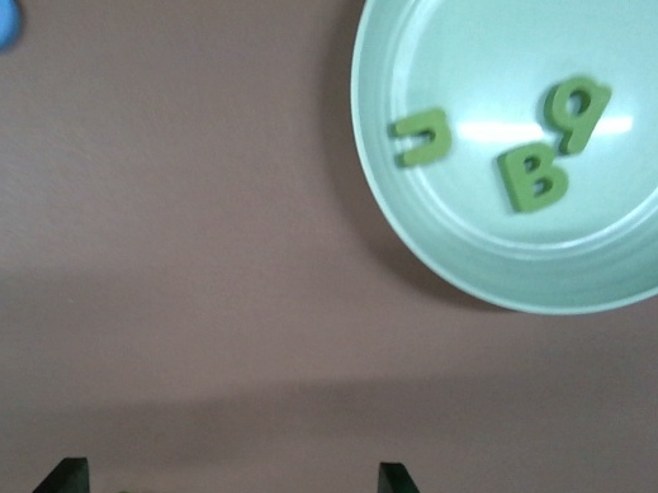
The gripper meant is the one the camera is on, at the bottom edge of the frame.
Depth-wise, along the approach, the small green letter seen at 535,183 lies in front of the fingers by 3.1 inches.
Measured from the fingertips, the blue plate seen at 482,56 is 8.5 inches away.
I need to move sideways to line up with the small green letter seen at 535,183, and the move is 5.5 inches to the right.
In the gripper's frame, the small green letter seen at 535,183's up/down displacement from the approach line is 4.4 inches up.
